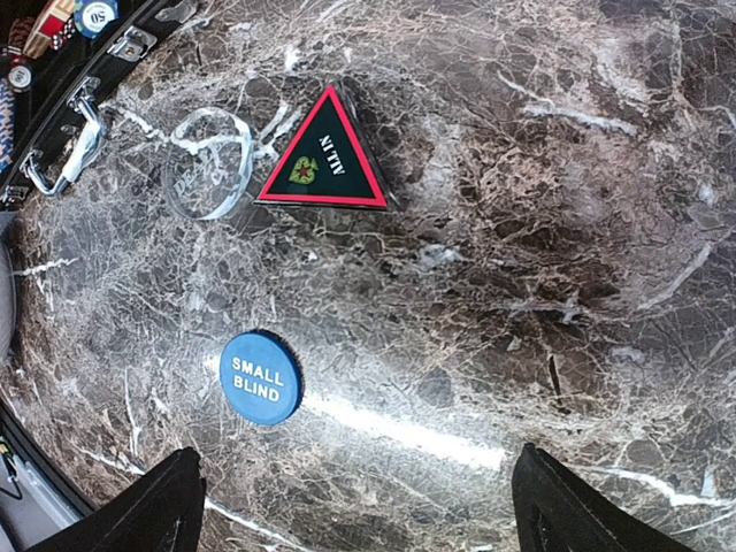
Q1. How far into the scene is the spot at pixel (592, 436), counting from the camera?
A: 5 inches
B: 23 inches
C: 11 inches
A1. A

Q2. What is the depth value of the spot at pixel (296, 370)?
A: 7 inches
B: 12 inches
A2. A

Q3. How distant is the spot at pixel (296, 370) from the spot at pixel (430, 82)?
A: 6 inches
B: 12 inches
C: 3 inches
D: 1 inch
A3. A

Q4. Which object, the spot at pixel (590, 155) or the spot at pixel (430, 82), has more distance to the camera?
A: the spot at pixel (590, 155)
B: the spot at pixel (430, 82)
A4. B

Q5. What depth does the camera see the spot at pixel (54, 44) at?
A: 6 inches
B: 9 inches
C: 4 inches
D: 13 inches
A5. B

